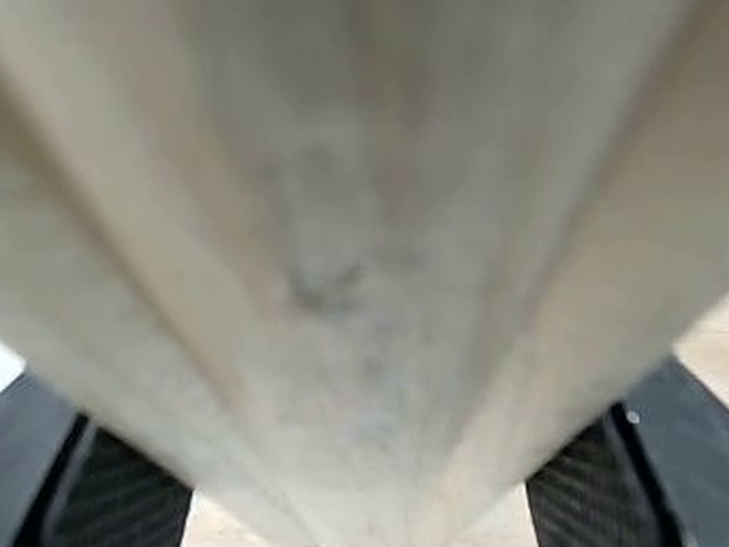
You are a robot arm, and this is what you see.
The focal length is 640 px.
How do the surface at (723, 443) and the slanted leg at pixel (334, 75) compare, which is closer to the camera? -> slanted leg at pixel (334, 75)
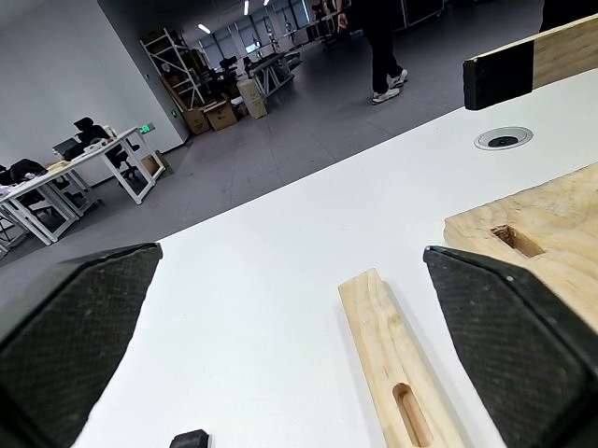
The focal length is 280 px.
How do the surface at (541, 54) and the surface at (331, 403) compare, which is closer to the camera? -> surface at (541, 54)
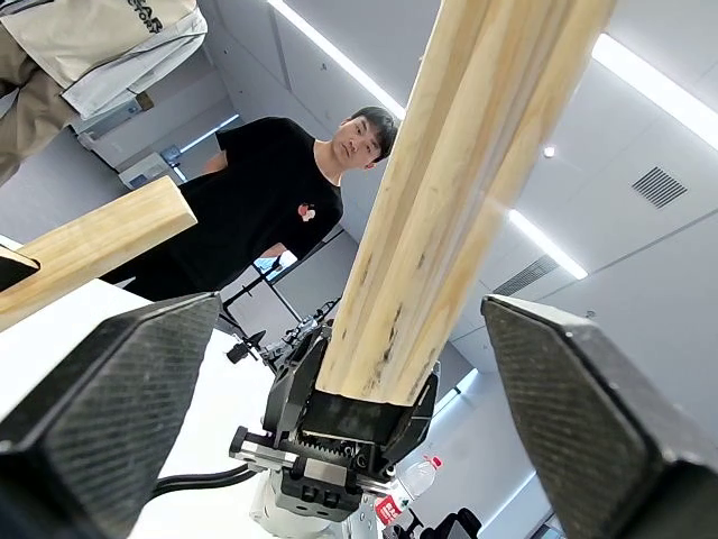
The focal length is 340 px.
How do the surface at (21, 272) and the surface at (689, 195) compare, which is closer to the camera? -> surface at (21, 272)
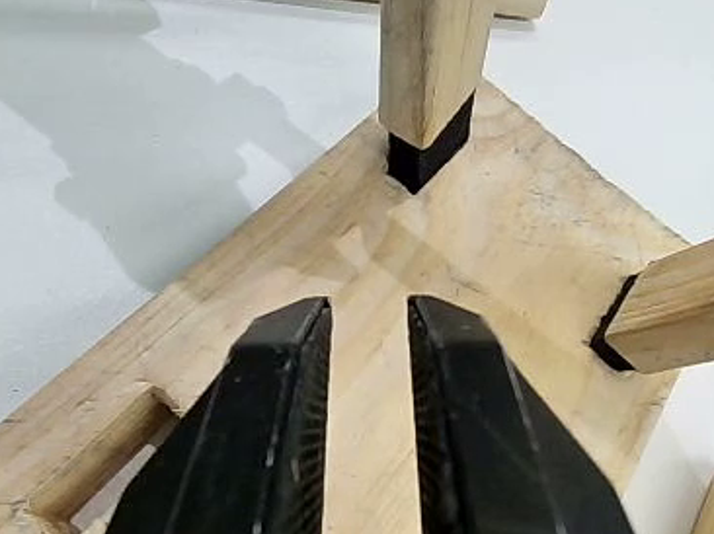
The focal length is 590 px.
How do the surface at (537, 365) and the surface at (461, 20) compare, which is closer to the camera? -> surface at (461, 20)
